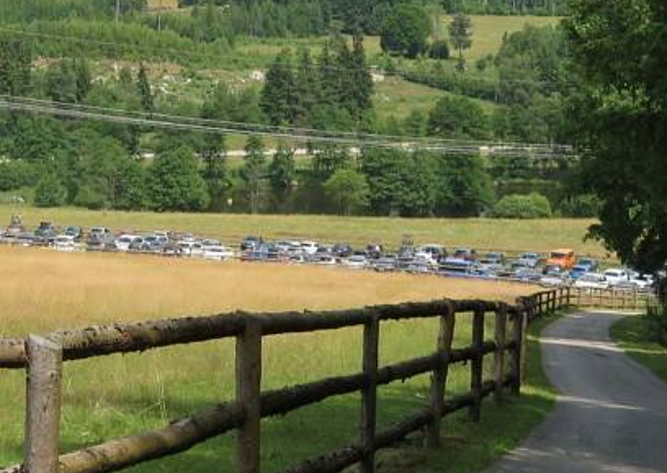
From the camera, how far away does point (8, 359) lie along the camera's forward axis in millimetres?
5711

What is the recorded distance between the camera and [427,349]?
2546 cm

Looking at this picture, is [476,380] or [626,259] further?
[626,259]

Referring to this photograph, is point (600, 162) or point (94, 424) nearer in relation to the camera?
point (94, 424)

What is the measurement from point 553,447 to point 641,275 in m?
39.9

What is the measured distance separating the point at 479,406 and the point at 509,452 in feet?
7.67

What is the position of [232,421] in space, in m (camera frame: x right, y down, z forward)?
(-0.53, 0.97, 7.85)

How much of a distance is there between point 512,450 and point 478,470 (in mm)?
1804

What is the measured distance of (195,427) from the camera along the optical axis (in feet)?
24.0

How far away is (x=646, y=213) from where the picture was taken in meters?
39.8

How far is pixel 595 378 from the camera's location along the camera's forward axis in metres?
27.7

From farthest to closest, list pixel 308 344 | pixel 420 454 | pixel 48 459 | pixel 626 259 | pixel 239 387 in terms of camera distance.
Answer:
pixel 626 259, pixel 308 344, pixel 420 454, pixel 239 387, pixel 48 459

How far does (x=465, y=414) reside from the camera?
1687 centimetres

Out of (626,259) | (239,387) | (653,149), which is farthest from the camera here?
(626,259)

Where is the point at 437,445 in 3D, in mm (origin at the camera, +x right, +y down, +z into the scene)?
(949, 1909, 13609)

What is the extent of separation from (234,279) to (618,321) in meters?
22.1

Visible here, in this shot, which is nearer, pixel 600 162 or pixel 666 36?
pixel 666 36

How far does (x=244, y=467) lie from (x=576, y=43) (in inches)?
1314

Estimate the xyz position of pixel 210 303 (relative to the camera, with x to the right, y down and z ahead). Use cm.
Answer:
(-269, 146, 3250)

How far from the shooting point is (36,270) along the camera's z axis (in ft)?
137

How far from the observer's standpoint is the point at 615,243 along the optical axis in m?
49.3

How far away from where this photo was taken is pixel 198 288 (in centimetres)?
3760

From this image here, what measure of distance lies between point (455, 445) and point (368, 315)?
3.73m
